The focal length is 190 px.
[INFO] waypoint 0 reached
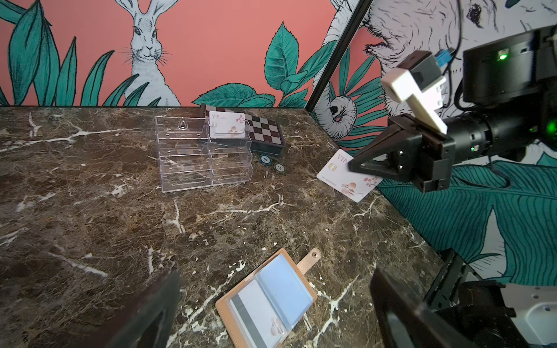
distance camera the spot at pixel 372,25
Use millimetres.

695

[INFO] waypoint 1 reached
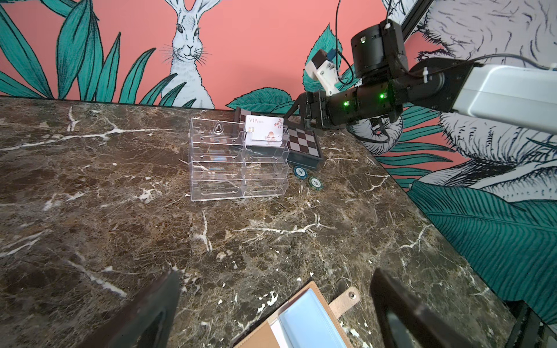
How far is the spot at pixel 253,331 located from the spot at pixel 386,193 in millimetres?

520

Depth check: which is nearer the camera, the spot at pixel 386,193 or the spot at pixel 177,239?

spot at pixel 177,239

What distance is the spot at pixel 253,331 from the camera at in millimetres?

261

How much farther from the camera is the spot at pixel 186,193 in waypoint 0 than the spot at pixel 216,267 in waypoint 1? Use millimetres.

108

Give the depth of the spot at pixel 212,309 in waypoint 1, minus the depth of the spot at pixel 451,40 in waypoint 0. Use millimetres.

-276

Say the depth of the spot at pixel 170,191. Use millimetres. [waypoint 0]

398

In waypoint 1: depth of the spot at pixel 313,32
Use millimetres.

559

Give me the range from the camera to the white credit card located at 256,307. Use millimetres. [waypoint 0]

317

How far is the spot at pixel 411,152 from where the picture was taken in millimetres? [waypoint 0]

246

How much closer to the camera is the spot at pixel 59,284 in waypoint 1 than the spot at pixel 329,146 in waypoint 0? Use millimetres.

523

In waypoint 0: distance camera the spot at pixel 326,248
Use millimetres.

451

